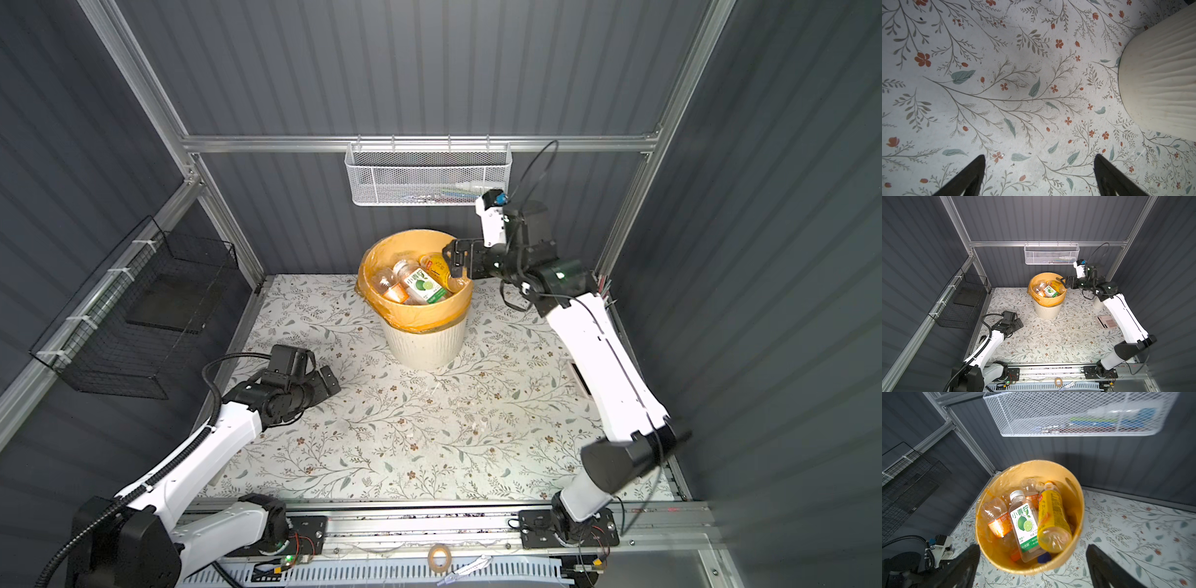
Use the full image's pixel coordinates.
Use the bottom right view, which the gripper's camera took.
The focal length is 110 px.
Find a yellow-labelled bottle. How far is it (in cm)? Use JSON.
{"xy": [1051, 517], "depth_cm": 20.5}
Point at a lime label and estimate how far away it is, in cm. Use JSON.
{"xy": [1024, 526], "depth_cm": 28.4}
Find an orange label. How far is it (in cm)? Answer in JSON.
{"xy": [997, 521], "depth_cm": 27.0}
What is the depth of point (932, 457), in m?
0.563
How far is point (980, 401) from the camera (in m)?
0.461
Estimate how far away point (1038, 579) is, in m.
0.413
